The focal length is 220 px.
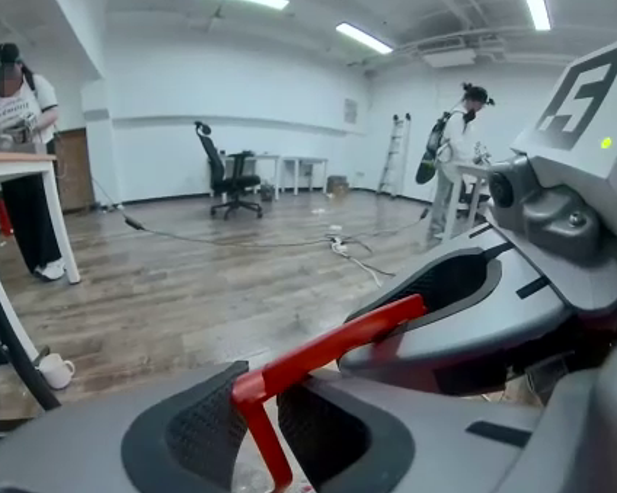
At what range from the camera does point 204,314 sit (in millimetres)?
836

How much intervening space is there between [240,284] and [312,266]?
0.48 meters

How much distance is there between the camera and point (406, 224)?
2755mm

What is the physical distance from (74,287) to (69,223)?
218.0 cm

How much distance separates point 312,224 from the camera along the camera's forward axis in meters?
2.35

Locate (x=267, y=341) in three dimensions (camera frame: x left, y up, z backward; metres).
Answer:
(0.142, -0.350, -0.762)

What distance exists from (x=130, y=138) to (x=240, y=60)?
238.1cm

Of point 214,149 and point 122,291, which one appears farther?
point 214,149

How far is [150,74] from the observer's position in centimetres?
238.3

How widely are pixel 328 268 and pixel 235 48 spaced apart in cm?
417.5

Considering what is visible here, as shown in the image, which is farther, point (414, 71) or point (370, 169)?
point (370, 169)

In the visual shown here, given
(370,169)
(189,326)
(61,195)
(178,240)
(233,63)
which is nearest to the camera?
(189,326)

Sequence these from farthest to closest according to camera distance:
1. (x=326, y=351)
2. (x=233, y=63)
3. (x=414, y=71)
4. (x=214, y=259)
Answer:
1. (x=414, y=71)
2. (x=233, y=63)
3. (x=214, y=259)
4. (x=326, y=351)

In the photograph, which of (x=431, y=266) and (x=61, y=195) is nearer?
(x=431, y=266)

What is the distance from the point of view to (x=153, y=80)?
2.45 m

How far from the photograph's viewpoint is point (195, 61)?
2.72 m

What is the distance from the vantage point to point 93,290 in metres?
0.81

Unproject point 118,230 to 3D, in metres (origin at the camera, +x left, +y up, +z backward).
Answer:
(1.912, 0.184, -1.722)

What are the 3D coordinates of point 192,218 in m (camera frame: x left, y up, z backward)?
(1.299, 0.329, -2.266)

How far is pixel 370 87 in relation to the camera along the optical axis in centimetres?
499.4

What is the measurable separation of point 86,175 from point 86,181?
0.321 feet

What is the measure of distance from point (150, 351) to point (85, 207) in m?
3.73

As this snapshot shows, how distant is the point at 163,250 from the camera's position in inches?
54.55
